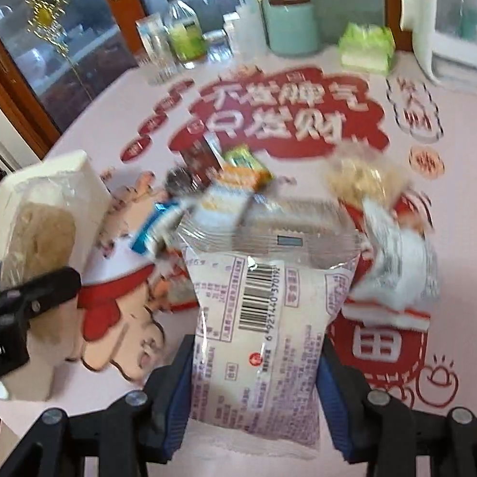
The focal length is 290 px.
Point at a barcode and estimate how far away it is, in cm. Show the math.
Location: (256, 299)
Opposite edges: (252, 331), (260, 264)
Size in pixels = sqrt((260 - 252)^2 + (331 - 264)^2) = 67 px
Physical size: about 2.3 cm
Depth = focal length * physical size / size in pixels = 290 * 2.3 / 67 = 10.0 cm
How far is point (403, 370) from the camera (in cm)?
20.9
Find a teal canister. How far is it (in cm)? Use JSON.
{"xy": [291, 19], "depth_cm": 41.6}
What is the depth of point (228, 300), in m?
0.097
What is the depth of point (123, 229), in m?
0.337
